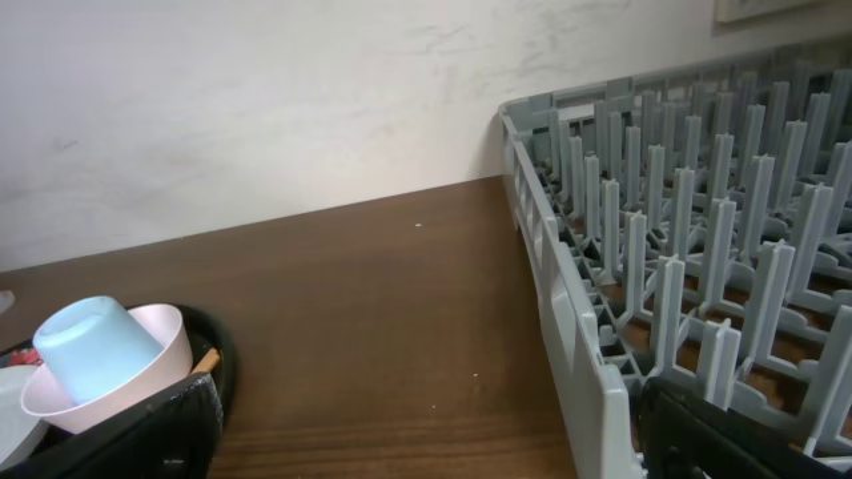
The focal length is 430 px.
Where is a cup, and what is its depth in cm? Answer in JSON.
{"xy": [96, 346], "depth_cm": 32.4}
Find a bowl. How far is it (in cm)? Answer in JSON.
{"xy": [48, 405], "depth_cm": 32.4}
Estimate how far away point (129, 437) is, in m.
0.066
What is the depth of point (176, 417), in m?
0.078
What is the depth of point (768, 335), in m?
0.265
